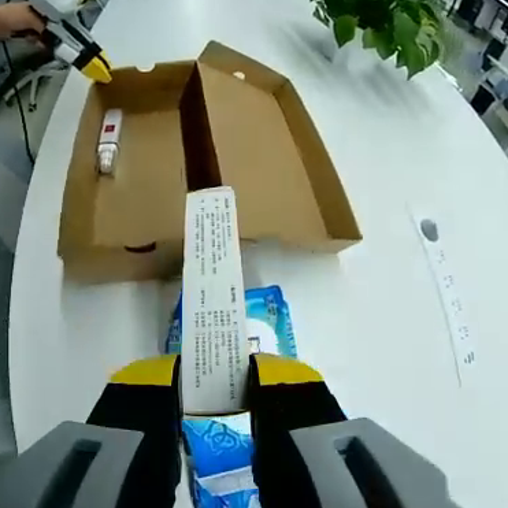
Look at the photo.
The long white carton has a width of 2.6 cm.
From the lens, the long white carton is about 12.2 cm away.
